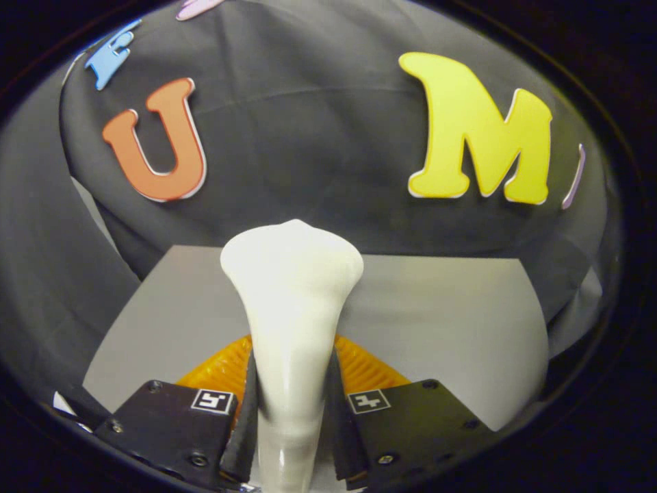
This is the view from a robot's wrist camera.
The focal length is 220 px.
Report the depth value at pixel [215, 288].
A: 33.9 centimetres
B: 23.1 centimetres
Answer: B
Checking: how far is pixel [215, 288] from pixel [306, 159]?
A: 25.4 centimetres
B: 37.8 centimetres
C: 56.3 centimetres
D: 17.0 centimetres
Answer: A
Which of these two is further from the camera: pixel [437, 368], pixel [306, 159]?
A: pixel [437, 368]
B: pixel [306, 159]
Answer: B
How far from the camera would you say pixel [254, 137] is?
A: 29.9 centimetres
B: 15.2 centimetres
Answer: A
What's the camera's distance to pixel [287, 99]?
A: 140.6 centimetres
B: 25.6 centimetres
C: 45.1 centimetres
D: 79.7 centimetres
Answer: B
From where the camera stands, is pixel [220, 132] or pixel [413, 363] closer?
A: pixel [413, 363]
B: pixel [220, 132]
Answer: A
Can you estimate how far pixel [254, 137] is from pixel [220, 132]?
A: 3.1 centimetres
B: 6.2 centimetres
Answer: B
